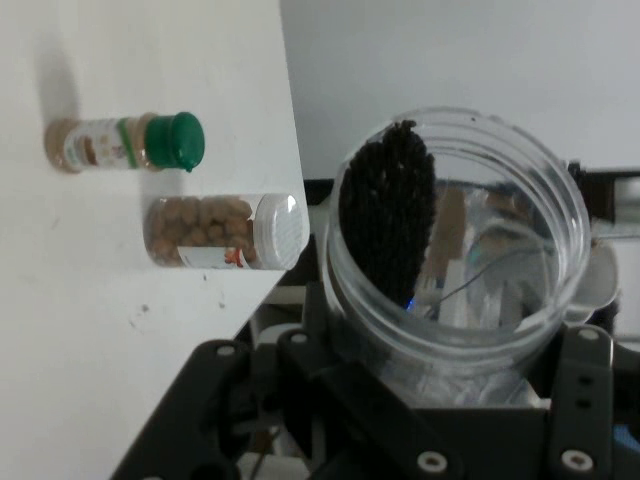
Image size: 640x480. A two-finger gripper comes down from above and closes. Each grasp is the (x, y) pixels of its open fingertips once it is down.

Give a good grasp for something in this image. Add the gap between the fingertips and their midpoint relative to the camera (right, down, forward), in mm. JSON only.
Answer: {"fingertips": [[145, 96], [156, 189]], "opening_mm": 60, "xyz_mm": [-111, -62, 397]}

